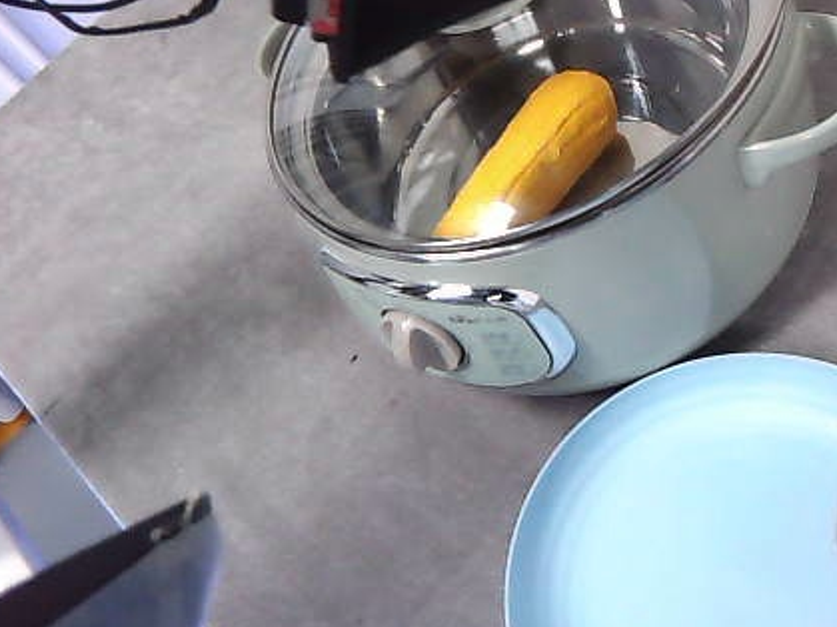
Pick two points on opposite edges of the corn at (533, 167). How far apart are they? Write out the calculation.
Physical span ≈ 4.1 cm
Edges: (498, 140), (566, 192)
Apparent span = sqrt((566 - 498)^2 + (192 - 140)^2) = 86 px
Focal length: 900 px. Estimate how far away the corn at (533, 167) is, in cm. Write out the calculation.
Depth = focal length * physical span / apparent span = 900 * 4.1 / 86 = 42.9 cm
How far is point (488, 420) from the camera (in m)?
0.461
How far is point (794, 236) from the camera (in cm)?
41.1
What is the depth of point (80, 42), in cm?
77.8
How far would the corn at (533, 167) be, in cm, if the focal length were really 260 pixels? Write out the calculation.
Depth = focal length * physical span / apparent span = 260 * 4.1 / 86 = 12.4 cm
